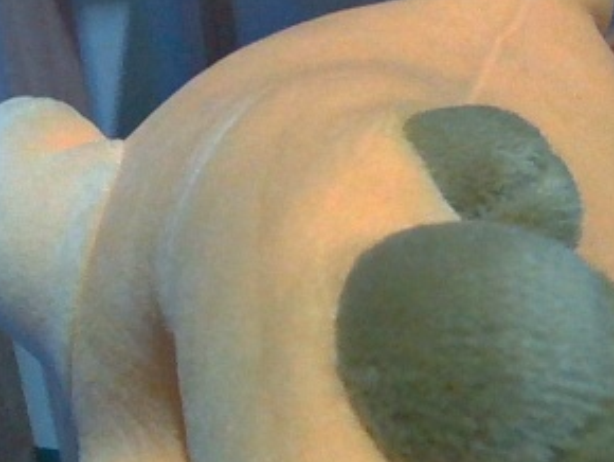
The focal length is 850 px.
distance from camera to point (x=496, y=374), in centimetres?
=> Maybe 5.6 centimetres.
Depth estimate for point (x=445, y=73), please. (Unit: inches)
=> That's 5.6 inches.
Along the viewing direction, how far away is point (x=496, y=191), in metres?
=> I'd estimate 0.073 metres.
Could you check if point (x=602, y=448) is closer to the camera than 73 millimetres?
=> Yes
